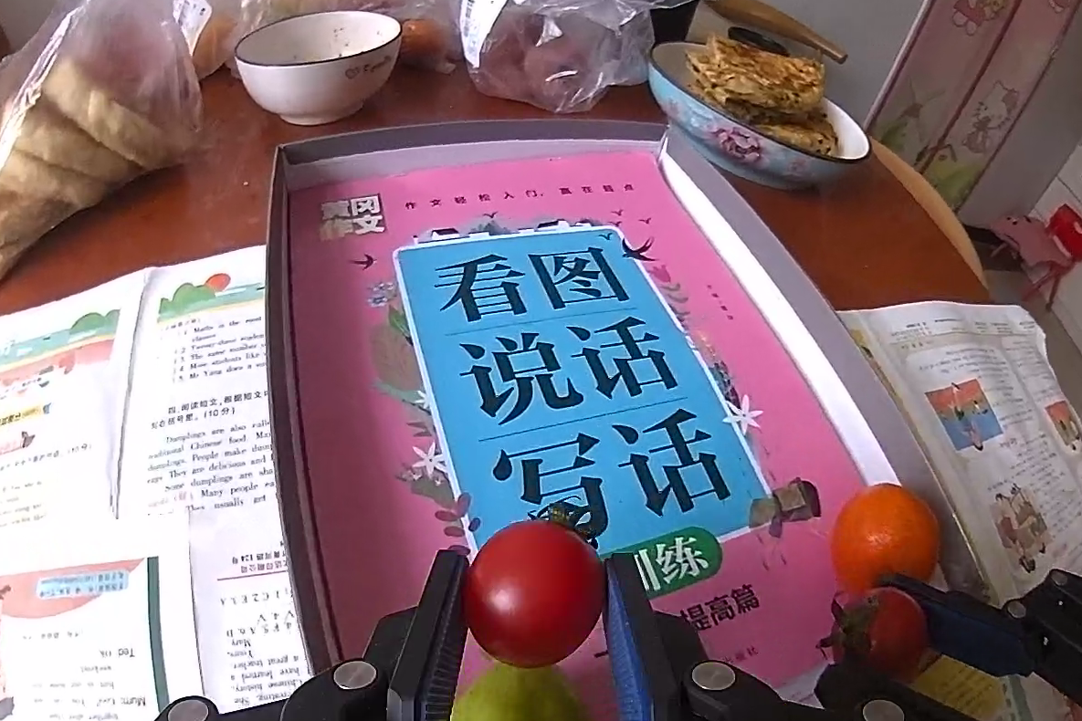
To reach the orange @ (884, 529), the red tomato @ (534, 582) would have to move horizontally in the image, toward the right.
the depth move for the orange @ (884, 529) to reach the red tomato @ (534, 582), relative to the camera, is closer
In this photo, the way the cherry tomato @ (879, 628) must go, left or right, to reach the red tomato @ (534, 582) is left.
